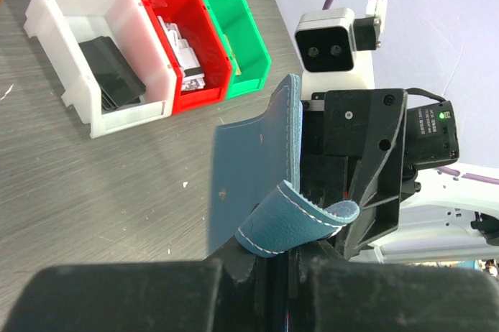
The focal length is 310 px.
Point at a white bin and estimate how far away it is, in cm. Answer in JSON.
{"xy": [79, 14], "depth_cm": 41.8}
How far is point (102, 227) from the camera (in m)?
0.39
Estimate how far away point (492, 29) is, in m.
0.65
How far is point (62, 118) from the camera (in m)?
0.38
